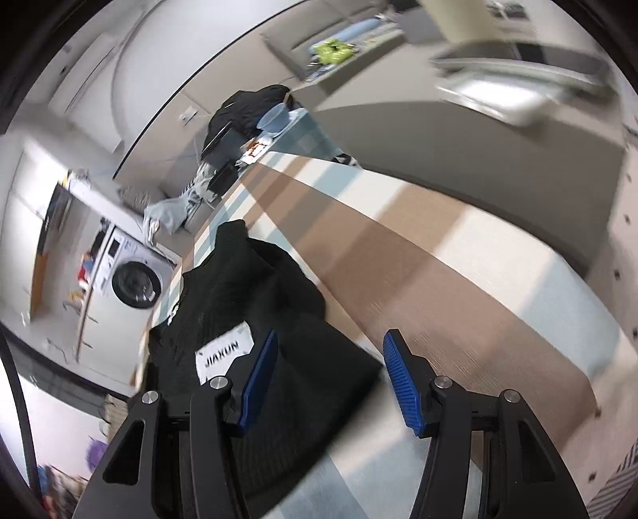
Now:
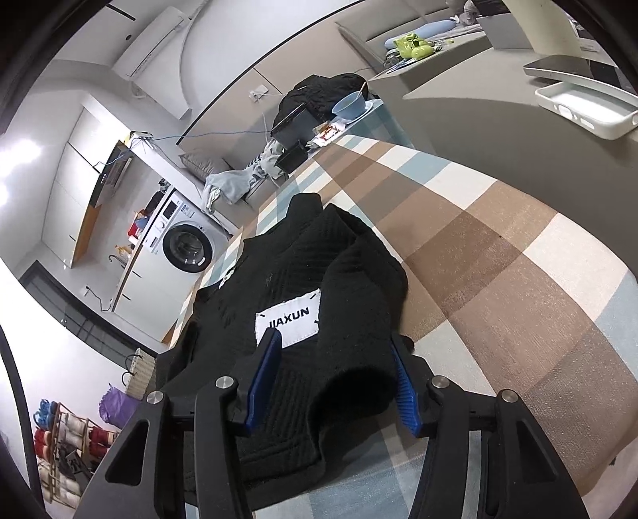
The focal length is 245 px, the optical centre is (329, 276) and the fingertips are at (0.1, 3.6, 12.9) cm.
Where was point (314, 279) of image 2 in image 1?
[239, 313]
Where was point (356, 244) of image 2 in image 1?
[274, 273]
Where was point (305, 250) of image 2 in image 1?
[228, 287]
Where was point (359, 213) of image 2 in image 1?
[277, 237]
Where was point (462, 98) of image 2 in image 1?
[376, 103]
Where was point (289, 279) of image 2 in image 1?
[218, 316]
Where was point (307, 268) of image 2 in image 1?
[232, 304]
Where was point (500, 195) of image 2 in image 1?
[409, 198]
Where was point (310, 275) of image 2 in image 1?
[236, 310]
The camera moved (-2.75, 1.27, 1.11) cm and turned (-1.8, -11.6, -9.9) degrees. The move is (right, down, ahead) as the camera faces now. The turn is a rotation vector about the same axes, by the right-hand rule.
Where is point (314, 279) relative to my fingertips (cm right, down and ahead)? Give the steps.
Match in image 1: (239, 313)
Lens distortion: too large to triangulate
Depth by eye ≈ 19.6 cm
Right of the camera = (x - centre x) * depth / focal length = (314 - 329) * 19.6 / 245 = -1.2 cm
Down from the camera = (y - centre y) * depth / focal length = (279 - 276) * 19.6 / 245 = 0.2 cm
Offset = (right, down, depth) - fingertips = (-1.2, 0.2, 19.6) - (0.1, 3.6, 12.9) = (-1.3, -3.4, 6.7) cm
Between the fingers? no
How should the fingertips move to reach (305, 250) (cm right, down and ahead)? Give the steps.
Match in image 1: (228, 287)
Lens distortion: too large to triangulate
Depth by eye ≈ 20.6 cm
Right of the camera = (x - centre x) * depth / focal length = (305 - 329) * 20.6 / 245 = -2.0 cm
Down from the camera = (y - centre y) * depth / focal length = (250 - 276) * 20.6 / 245 = -2.2 cm
Offset = (right, down, depth) - fingertips = (-2.0, -2.2, 20.6) - (0.1, 3.6, 12.9) = (-2.1, -5.8, 7.7) cm
Between the fingers? no
